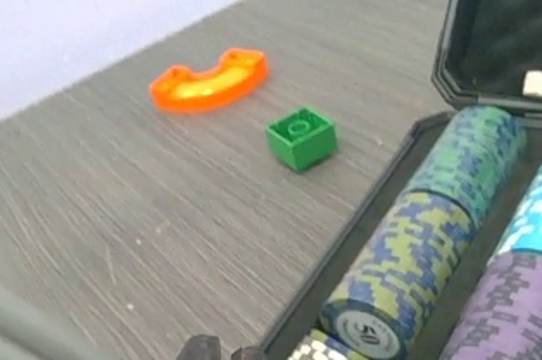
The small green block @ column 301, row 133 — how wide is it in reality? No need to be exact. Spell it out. four centimetres
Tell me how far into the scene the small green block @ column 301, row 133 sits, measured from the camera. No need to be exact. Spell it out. forty-six centimetres
